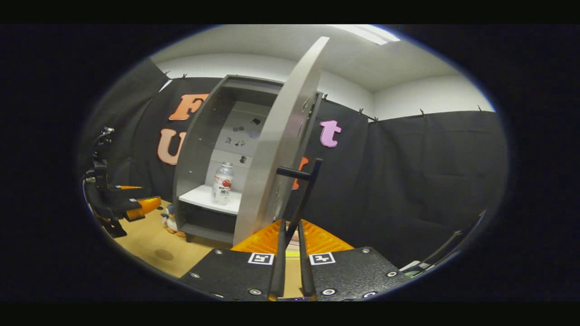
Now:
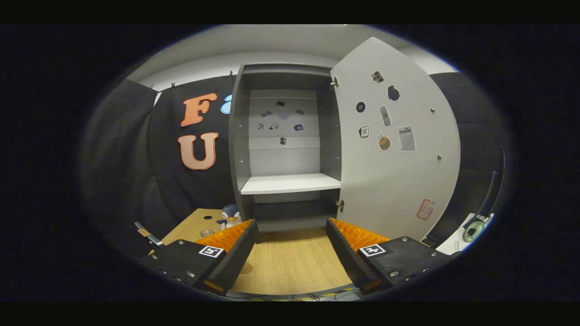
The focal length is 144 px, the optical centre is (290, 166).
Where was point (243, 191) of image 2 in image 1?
[180, 196]
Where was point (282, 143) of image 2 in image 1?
[242, 161]
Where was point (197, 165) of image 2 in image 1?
[167, 158]
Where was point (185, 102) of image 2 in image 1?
[183, 96]
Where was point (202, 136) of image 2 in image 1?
[181, 133]
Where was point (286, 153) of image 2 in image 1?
[241, 171]
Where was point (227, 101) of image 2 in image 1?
hidden
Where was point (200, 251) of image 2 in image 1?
on the gripper
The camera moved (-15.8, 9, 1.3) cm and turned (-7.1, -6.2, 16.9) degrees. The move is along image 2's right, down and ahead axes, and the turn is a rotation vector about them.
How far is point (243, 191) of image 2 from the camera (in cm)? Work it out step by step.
Match in image 1: (180, 196)
Lens distortion: too large to triangulate
Estimated depth ≈ 48.7 cm
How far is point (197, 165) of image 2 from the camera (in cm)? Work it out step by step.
Match in image 1: (167, 158)
Lens distortion: too large to triangulate
Estimated depth ≈ 89.3 cm
